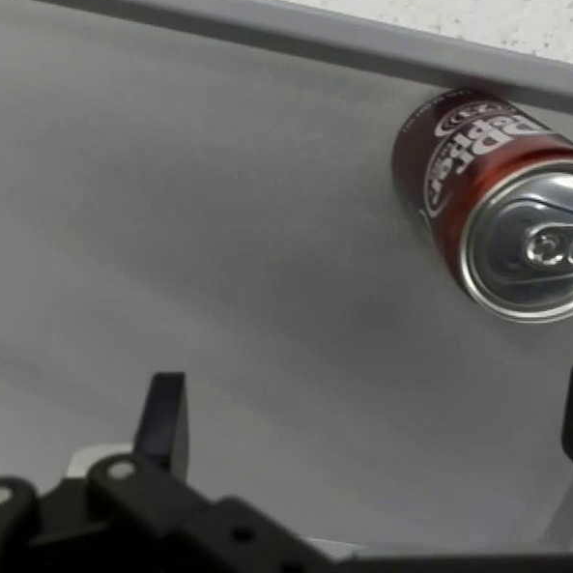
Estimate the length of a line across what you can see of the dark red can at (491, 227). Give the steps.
Real size: about 5.4 cm
Opposite edges: (456, 282), (555, 133)
Apparent size = sqrt((555 - 456)^2 + (282 - 133)^2) = 179 px
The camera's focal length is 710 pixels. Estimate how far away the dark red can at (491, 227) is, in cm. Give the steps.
Distance = focal length * real size / apparent size = 710 * 5.4 / 179 = 21.4 cm
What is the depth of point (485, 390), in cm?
36.6
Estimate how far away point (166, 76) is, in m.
0.293
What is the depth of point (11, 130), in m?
0.304
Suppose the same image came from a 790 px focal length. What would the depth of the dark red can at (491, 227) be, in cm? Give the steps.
Distance = focal length * real size / apparent size = 790 * 5.4 / 179 = 23.8 cm
